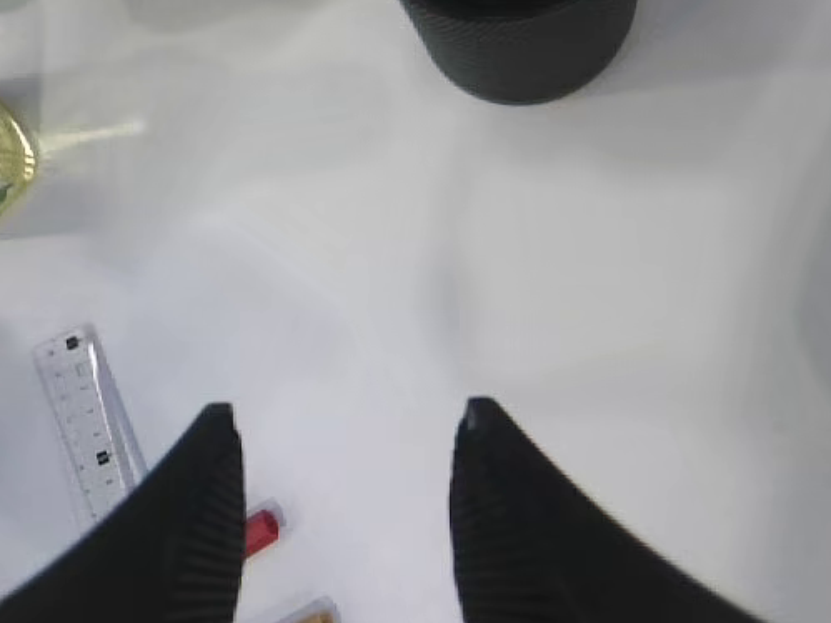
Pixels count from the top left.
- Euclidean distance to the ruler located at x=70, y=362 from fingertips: 25.5 centimeters
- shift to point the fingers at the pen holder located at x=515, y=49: Right: 5.3 centimeters, then up: 2.8 centimeters
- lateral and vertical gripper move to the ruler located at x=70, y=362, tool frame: Left: 11.1 centimeters, then down: 11.3 centimeters
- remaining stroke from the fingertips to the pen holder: 14.0 centimeters
